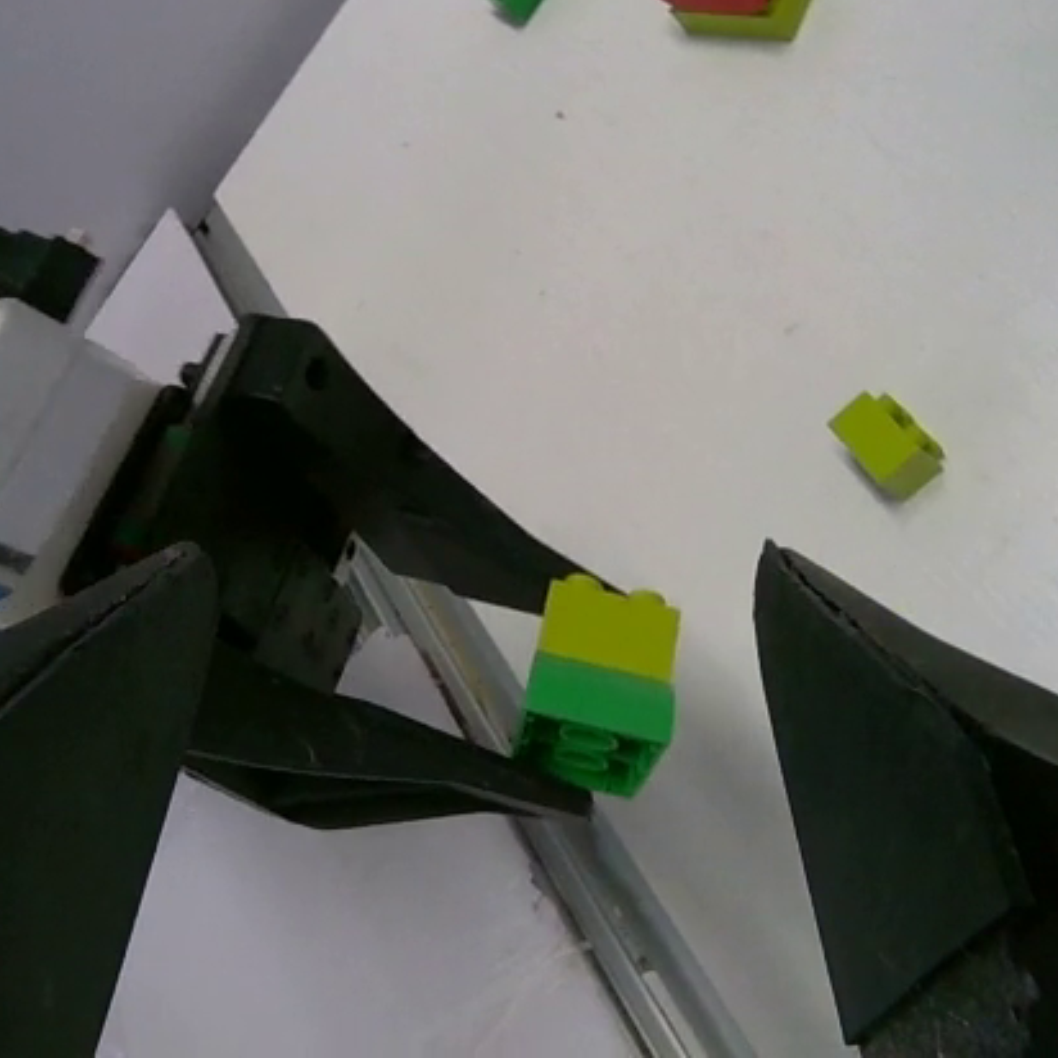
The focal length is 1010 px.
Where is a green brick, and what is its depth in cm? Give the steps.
Pixel: (597, 725)
Edge pixels: (523, 710), (665, 745)
Span in pixels = sqrt((665 - 523)**2 + (745 - 710)**2) = 146 px
Actual span ~ 3.2 cm
Depth = focal length * actual span / span in pixels = 1010 * 3.2 / 146 = 22.1 cm
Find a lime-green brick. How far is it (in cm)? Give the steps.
Pixel: (900, 455)
Edge pixels: (851, 404), (925, 483)
Span in pixels = sqrt((925 - 851)**2 + (483 - 404)**2) = 108 px
Actual span ~ 4.0 cm
Depth = focal length * actual span / span in pixels = 1010 * 4.0 / 108 = 37.4 cm
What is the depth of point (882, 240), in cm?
41.8
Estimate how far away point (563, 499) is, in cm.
48.8
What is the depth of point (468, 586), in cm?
27.4
